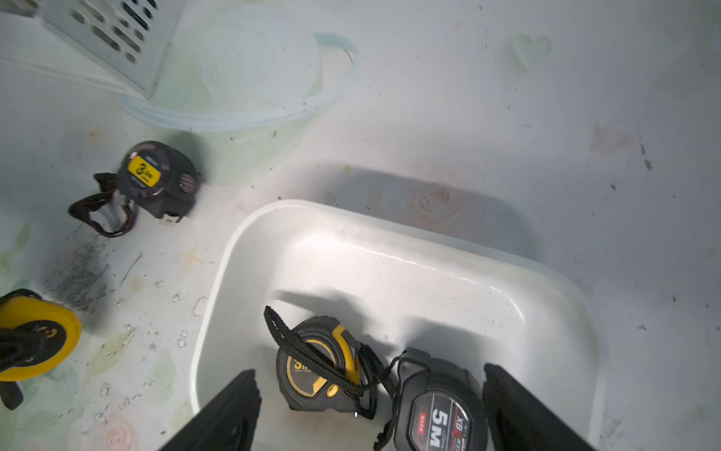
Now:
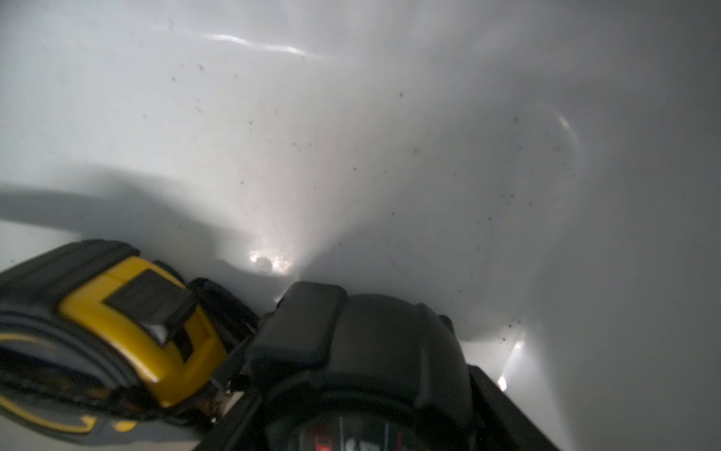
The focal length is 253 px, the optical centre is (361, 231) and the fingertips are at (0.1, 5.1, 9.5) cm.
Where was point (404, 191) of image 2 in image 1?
[449, 313]
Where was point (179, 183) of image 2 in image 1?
[361, 298]
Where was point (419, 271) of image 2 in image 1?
[456, 351]
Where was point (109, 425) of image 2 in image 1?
[326, 389]
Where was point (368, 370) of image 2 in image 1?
[446, 373]
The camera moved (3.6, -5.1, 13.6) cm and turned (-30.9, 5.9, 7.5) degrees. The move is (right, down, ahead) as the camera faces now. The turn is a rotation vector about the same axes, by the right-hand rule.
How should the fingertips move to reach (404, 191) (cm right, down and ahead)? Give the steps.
Same point in image 1: (449, 313)
Lens distortion: small, but non-square pixels can throw off triangulation
Depth by eye ≈ 8.3 cm
Right of the camera = (x - centre x) × depth / focal length = (404 - 361) × 8.3 / 253 = 1.4 cm
Down from the camera = (y - centre y) × depth / focal length = (191 - 231) × 8.3 / 253 = -1.3 cm
Offset = (right, down, depth) - fingertips = (1.4, -1.3, 8.3) - (0.1, 5.1, 9.5) = (1.3, -6.4, -1.2) cm
Would closing now pinch that exact spot? no
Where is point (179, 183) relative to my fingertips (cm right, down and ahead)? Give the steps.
Same point in image 1: (361, 298)
Lens distortion: small
With the camera's turn undone = (361, 298) rotated by (30.9, -5.9, -7.5) degrees = (334, 160)
Disparity in x = 334 - 179 = 155 px
Pixels from centre = 334 - 361 = -27 px
Depth = (focal length × move right - pixels from centre × move ahead) / disparity = (253 × 3.6 - (-27) × 13.6) / 155 = (910.8 - (-367.2)) / 155 = 1278 / 155 = 8.2 cm
Right of the camera = (x - centre x) × depth / focal length = (179 - 361) × 8.2 / 253 = -5.9 cm
Down from the camera = (y - centre y) × depth / focal length = (183 - 231) × 8.2 / 253 = -1.6 cm
Offset = (right, down, depth) - fingertips = (-5.9, -1.6, 8.2) - (0.1, 5.1, 9.5) = (-6.0, -6.7, -1.3) cm
Would closing now pinch that exact spot? no
